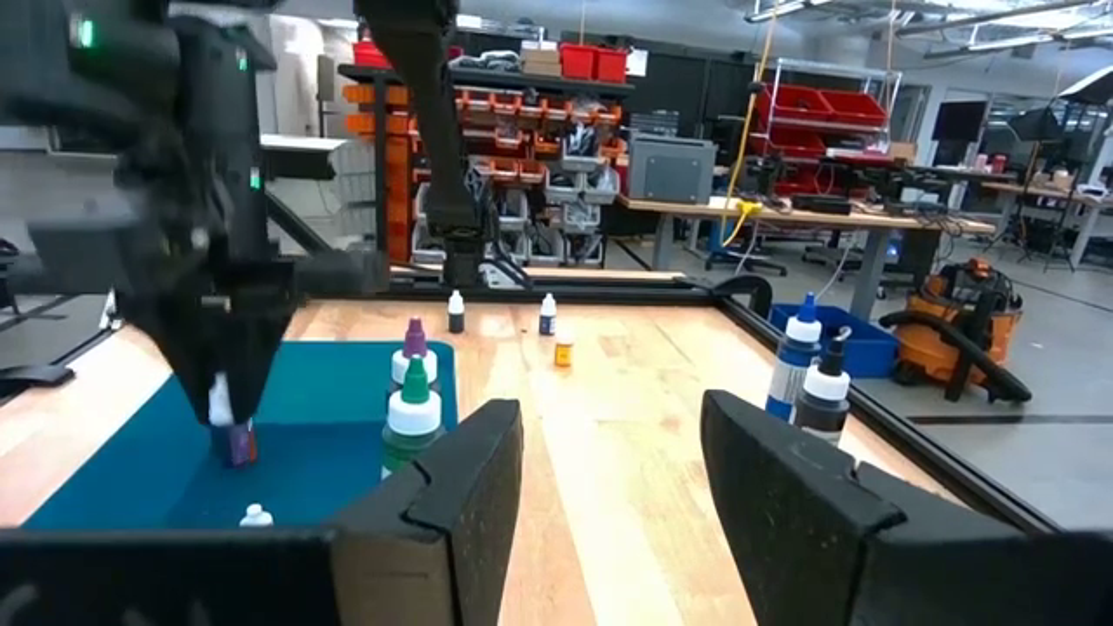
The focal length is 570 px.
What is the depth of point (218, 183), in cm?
27.4
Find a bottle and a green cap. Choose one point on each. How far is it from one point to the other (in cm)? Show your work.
Bottle: at (821, 407), depth ~ 37.9 cm
Green cap: at (414, 385), depth ~ 29.6 cm
Offset in the image plane ~ 25.5 cm
Depth offset = 37.9 - 29.6 = 8.3 cm
Total distance = sqrt(offset in the image plane**2 + depth offset**2) = sqrt(25.5**2 + 8.3**2) = 26.8 cm
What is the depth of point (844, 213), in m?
2.58
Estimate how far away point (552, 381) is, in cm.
55.6
